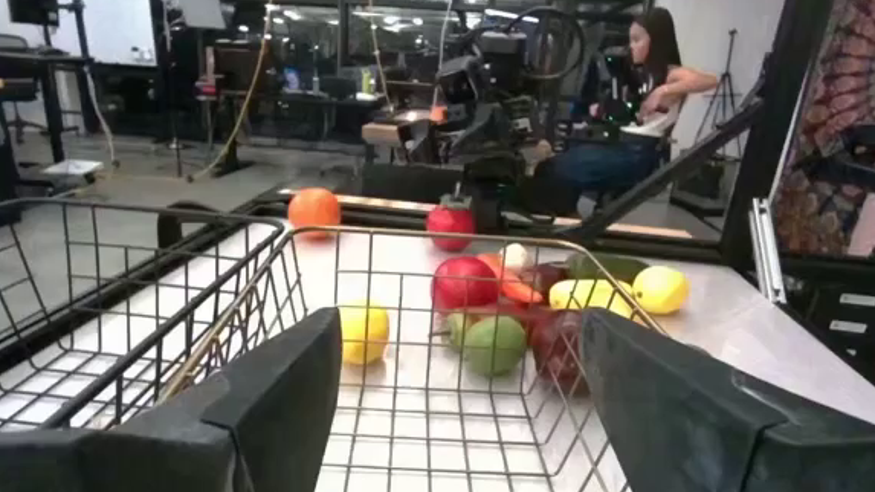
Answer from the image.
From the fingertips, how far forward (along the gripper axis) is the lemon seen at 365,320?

roughly 27.1 centimetres

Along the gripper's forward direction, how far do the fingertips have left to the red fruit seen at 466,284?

roughly 30.6 centimetres

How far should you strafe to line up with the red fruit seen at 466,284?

right 3.4 centimetres

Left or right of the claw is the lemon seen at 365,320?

left

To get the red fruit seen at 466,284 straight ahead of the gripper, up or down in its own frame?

down

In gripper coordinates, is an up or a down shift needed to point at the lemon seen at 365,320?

down

